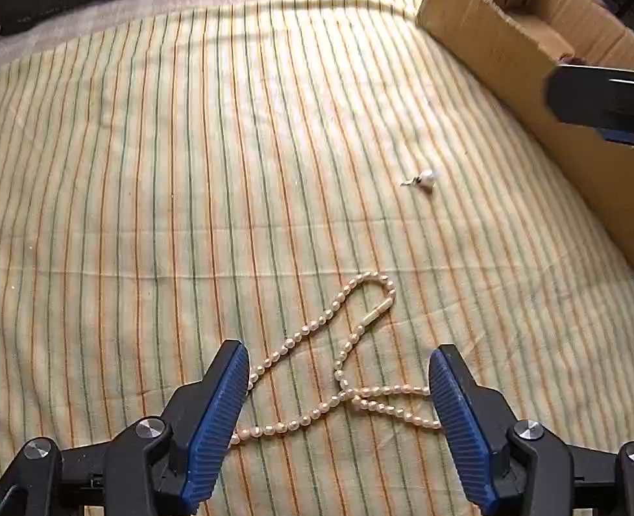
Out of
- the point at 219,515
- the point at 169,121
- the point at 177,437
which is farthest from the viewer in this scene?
the point at 169,121

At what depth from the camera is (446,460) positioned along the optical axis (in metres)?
0.15

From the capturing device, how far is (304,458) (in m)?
0.15

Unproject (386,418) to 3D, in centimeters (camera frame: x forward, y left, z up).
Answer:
(16.0, -2.9, -6.9)

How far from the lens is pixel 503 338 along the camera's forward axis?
179 millimetres

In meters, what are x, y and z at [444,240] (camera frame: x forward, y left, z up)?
(0.195, -0.064, 0.009)

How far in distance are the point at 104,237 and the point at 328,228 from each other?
109mm

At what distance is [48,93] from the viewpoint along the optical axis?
0.20 meters

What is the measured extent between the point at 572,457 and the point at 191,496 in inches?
3.03

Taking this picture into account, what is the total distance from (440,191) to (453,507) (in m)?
0.16

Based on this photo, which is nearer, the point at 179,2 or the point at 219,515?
the point at 219,515

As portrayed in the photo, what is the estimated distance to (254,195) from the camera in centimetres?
19.3

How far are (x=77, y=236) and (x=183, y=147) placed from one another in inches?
2.86

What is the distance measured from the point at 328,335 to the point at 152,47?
214 millimetres

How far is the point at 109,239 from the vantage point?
0.570ft

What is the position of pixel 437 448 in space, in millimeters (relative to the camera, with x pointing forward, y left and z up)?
(156, -52, -84)

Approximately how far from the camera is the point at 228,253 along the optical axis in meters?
0.18

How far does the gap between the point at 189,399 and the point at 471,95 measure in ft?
0.82

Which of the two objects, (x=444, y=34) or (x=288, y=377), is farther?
(x=444, y=34)

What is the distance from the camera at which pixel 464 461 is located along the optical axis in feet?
0.25

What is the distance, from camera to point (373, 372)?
0.17 m

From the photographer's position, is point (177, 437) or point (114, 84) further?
point (114, 84)

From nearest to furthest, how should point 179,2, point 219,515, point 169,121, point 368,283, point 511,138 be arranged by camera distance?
point 219,515 → point 368,283 → point 169,121 → point 511,138 → point 179,2
